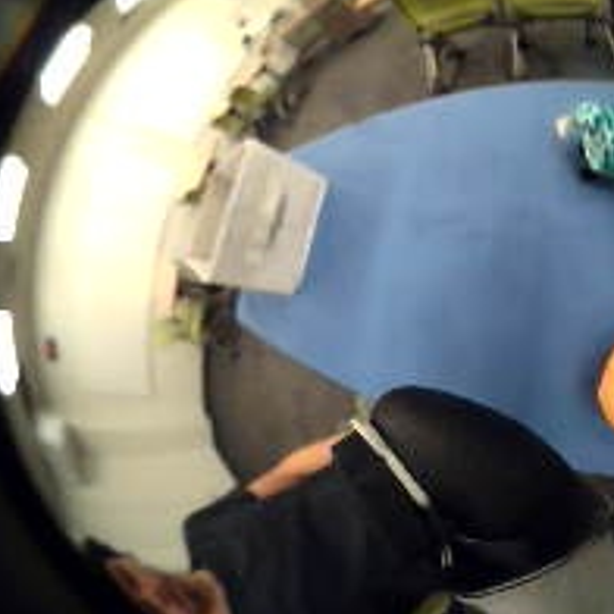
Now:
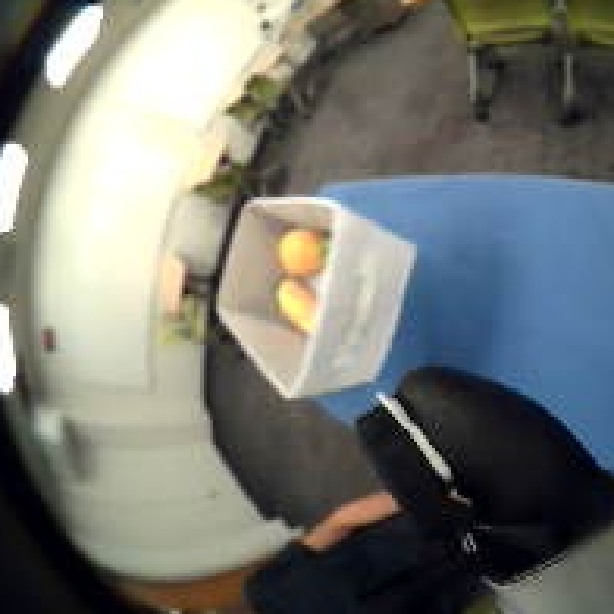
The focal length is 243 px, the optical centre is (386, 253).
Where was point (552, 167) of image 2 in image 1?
hidden
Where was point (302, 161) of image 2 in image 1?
hidden
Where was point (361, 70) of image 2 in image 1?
[337, 75]
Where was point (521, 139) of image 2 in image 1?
hidden
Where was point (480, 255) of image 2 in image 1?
[370, 168]
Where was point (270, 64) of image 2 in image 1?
[252, 75]
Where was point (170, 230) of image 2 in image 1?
[165, 238]
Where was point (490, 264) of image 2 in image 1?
[376, 172]
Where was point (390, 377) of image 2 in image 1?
[307, 288]
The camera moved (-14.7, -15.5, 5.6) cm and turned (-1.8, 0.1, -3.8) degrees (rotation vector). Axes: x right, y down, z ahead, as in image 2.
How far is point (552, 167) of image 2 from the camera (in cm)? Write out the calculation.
Match in image 1: hidden, so can't triangulate
Estimated depth ≈ 95.3 cm
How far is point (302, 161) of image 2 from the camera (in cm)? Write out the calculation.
Match in image 1: hidden, so can't triangulate
Estimated depth ≈ 211.8 cm
